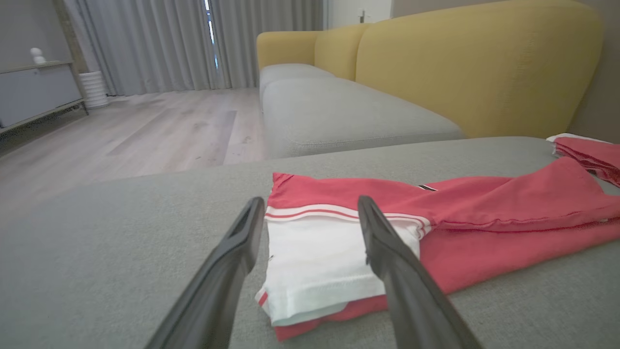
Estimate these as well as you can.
Between the spot at 457,290 and the spot at 230,97, the one lying at greater depth is the spot at 230,97.
Between the spot at 144,165 and the spot at 215,39, the one lying at greater depth is the spot at 215,39.
Between the spot at 51,286 and the spot at 86,14, the one lying at greater depth is the spot at 86,14.
The spot at 100,92 sits 2.43 m from the camera.
